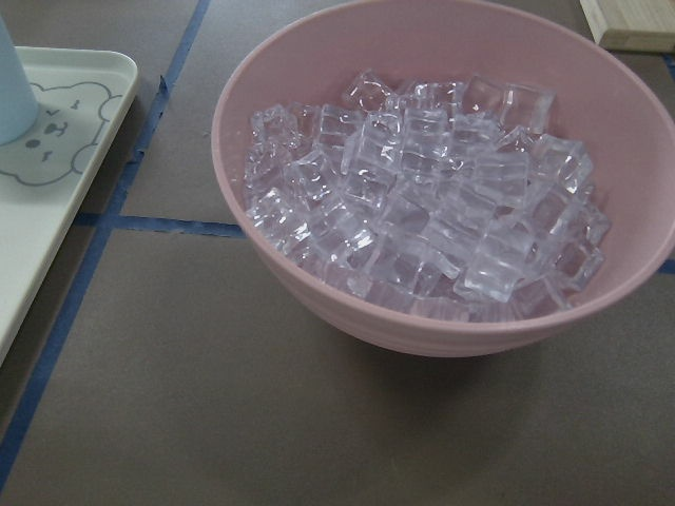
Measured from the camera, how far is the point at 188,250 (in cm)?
28.9

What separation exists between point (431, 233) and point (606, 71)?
0.127m

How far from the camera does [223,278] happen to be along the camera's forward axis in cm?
27.9

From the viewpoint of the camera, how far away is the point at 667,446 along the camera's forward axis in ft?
0.754

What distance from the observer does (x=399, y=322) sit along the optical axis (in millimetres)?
163

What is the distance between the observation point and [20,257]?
0.926ft

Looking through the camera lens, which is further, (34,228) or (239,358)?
(34,228)

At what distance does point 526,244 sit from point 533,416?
0.088m

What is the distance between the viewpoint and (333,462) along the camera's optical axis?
0.225m

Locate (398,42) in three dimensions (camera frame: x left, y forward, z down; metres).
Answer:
(-0.034, 0.277, -0.120)

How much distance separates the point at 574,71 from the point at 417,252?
5.44 inches

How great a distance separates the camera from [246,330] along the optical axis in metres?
0.261

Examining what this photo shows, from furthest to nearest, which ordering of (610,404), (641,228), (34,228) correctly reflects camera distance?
(34,228), (610,404), (641,228)

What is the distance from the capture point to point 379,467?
223mm

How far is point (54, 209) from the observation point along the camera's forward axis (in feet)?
0.993

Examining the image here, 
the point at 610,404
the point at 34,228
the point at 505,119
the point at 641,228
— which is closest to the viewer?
the point at 641,228

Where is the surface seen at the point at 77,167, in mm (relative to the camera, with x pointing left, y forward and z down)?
(172, 323, -59)

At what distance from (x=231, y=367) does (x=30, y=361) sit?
0.103 metres

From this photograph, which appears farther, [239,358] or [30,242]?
[30,242]

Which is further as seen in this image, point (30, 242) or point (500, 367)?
point (30, 242)

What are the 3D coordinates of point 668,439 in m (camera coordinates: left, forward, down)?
(-0.157, 0.232, 0.087)

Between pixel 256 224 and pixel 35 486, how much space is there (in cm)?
15.5

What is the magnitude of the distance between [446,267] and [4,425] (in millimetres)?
220
